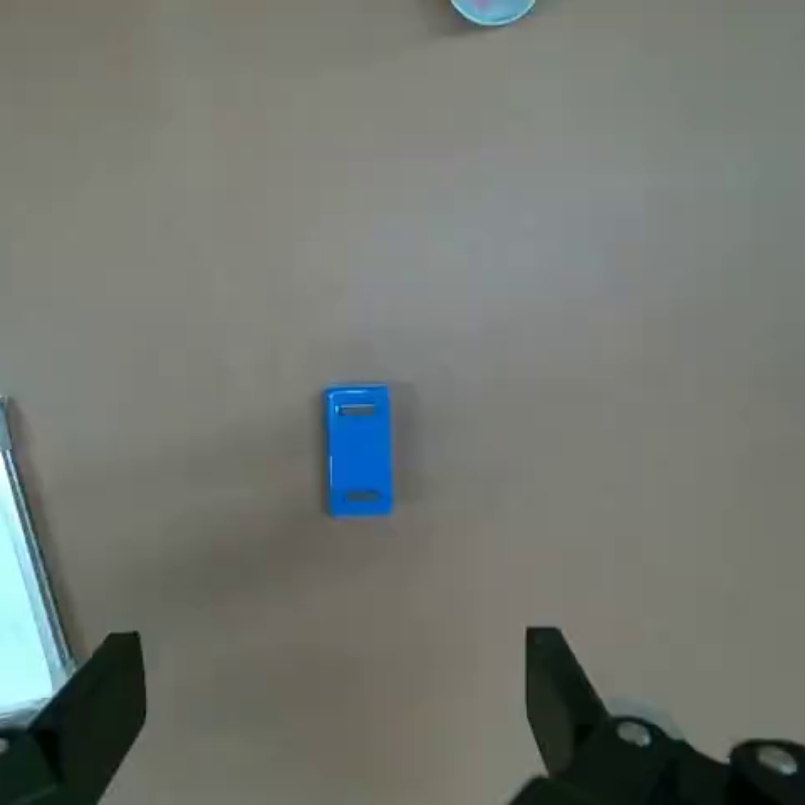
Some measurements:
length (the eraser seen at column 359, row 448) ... 11.2 centimetres.
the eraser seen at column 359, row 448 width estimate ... 5.5 centimetres.
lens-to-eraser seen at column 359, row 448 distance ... 53.8 centimetres.
